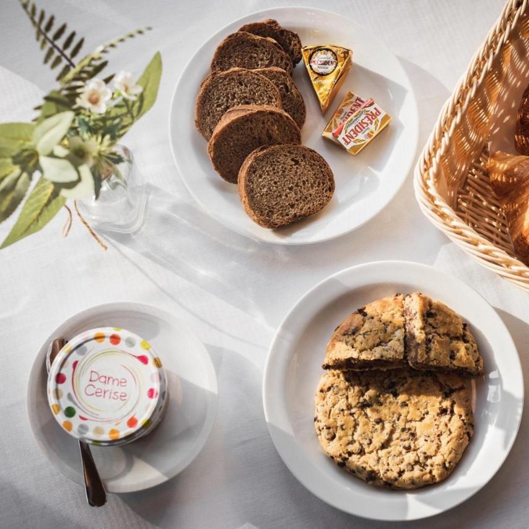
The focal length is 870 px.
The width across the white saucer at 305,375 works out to 0.193m.
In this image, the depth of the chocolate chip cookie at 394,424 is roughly 0.641m.
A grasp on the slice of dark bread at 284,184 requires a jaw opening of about 0.074m.
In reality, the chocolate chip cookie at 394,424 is 0.116m wide.
